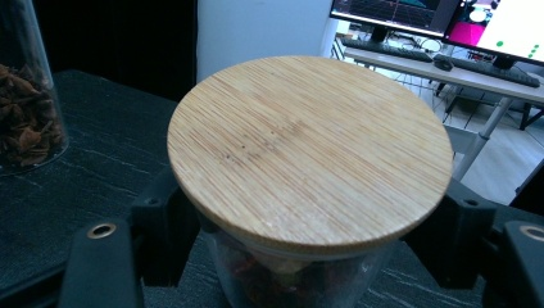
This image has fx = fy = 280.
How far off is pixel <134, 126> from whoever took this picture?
21.1 centimeters
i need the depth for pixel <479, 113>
276.7 centimeters
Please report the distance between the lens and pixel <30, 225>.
12.7 centimeters
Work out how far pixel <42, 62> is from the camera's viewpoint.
14.7 centimeters
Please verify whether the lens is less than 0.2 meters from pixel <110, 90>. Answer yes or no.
No
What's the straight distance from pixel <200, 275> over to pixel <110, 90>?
20.7 centimeters
